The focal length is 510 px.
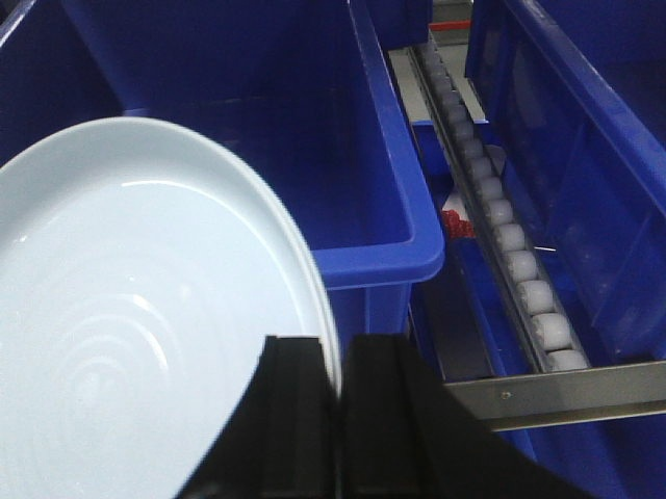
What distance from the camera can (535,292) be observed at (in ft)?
1.531

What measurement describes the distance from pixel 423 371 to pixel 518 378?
32.7 cm

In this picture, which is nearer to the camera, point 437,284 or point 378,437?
point 378,437

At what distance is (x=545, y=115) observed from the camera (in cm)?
47.8

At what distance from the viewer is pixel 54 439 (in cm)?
15.1

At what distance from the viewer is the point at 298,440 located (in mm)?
79

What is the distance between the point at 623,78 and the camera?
0.689 meters

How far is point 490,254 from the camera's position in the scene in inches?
20.46

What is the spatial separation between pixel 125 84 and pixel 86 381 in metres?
0.610

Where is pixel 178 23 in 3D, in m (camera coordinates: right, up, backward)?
(-0.188, 0.255, -0.633)

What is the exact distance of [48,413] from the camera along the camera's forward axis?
15.4cm

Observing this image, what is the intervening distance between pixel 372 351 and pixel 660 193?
29.7cm

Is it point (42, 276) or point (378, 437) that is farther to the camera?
point (42, 276)

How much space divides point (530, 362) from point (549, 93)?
0.777 feet

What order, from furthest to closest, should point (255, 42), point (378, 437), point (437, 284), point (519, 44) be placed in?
point (255, 42) → point (519, 44) → point (437, 284) → point (378, 437)

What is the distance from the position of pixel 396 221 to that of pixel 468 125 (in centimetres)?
38.2

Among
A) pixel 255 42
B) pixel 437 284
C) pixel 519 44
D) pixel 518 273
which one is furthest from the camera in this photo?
pixel 255 42

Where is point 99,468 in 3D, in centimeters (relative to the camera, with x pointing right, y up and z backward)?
(-6.6, -6.7, -14.6)

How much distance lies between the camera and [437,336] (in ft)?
1.326

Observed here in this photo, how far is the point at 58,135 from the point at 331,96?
1.874 feet

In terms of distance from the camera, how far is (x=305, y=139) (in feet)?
2.078

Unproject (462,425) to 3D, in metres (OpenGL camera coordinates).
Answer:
(0.020, -0.030, -0.079)

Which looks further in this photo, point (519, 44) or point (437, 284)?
point (519, 44)
